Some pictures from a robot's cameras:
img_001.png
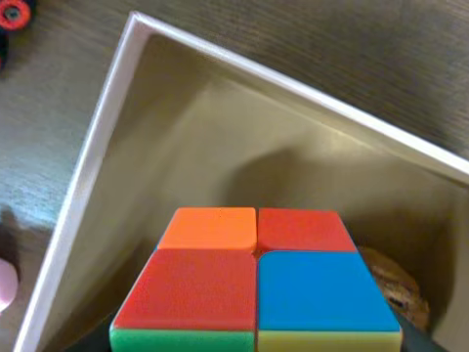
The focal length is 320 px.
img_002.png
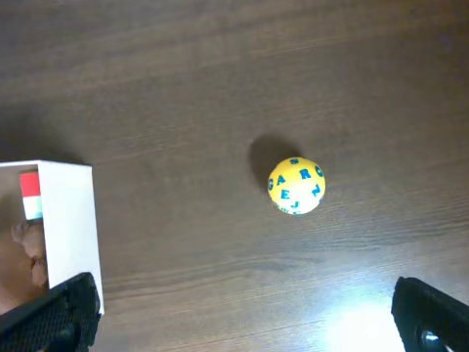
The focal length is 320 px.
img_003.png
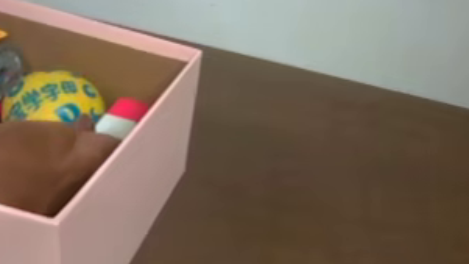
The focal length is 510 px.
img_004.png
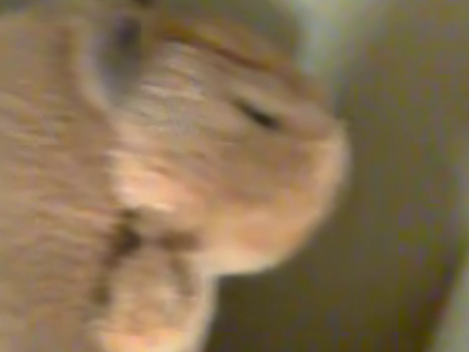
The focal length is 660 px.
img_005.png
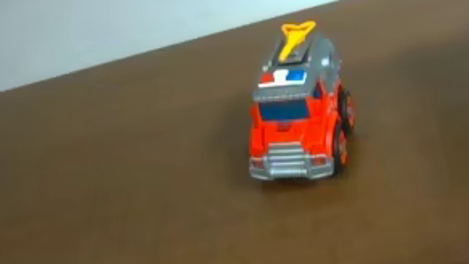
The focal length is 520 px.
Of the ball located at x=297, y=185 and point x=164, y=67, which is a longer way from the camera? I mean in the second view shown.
point x=164, y=67

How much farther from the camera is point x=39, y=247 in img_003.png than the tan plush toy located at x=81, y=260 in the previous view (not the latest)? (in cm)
8.0

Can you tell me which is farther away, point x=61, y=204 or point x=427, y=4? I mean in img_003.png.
point x=427, y=4

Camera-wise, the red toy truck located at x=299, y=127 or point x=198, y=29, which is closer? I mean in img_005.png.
red toy truck located at x=299, y=127

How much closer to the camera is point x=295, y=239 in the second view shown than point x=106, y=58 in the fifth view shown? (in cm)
22.4

